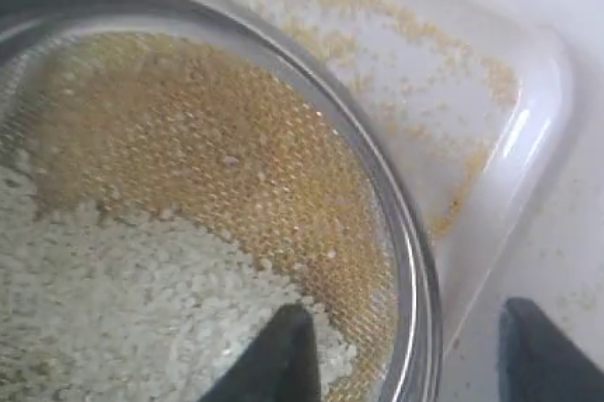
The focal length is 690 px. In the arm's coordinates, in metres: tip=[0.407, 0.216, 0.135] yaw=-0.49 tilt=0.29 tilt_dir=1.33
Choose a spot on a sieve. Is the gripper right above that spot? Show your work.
Sieve: at (65, 51)
Spot straight below the gripper: (414, 256)
Offset right in the picture ≈ -0.115 m
Offset up in the picture ≈ 0.062 m
Picture right, in the arm's axes = (cos(yaw), sin(yaw)) = (cos(-0.49), sin(-0.49)) = (0.882, -0.471)
Picture up, in the arm's axes = (-sin(yaw), cos(yaw)) = (0.471, 0.882)
Move = offset right × picture right + offset up × picture up = -0.115 × (0.882, -0.471) + 0.062 × (0.471, 0.882) = (-0.072, 0.109) m
Target = tip + move = (0.407, 0.216) + (-0.072, 0.109) = (0.335, 0.325) m
Distance to move = √((-0.072)² + 0.109²) = 0.131 m
Lined up (within 0.02 m)? 0.131 ≥ 0.02, so no
